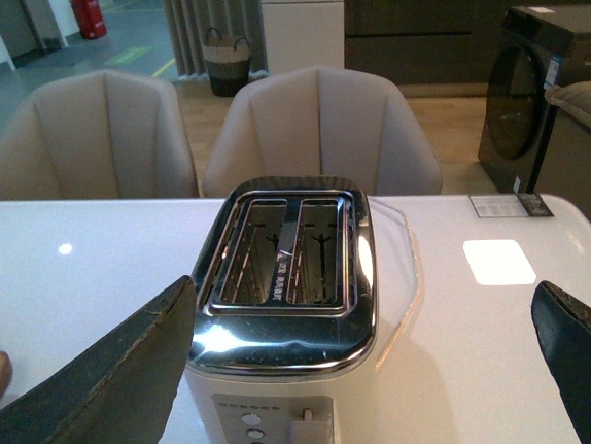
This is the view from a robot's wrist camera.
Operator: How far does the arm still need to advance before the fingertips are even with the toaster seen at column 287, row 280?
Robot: Approximately 182 mm.
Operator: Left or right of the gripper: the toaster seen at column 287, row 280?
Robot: Looks like left.
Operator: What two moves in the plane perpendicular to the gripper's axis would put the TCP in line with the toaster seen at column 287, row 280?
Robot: Go 43 mm left and 154 mm down.
